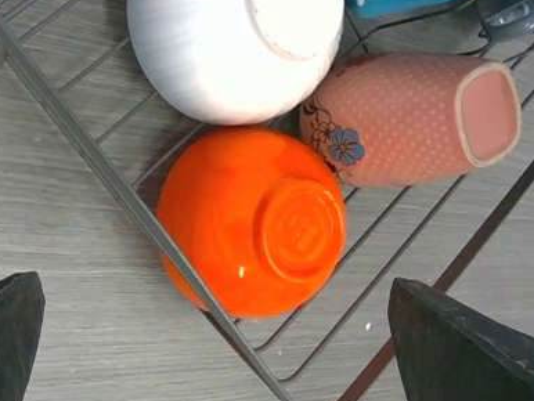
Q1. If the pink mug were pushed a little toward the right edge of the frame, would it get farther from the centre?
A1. yes

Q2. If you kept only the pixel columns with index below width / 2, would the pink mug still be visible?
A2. no

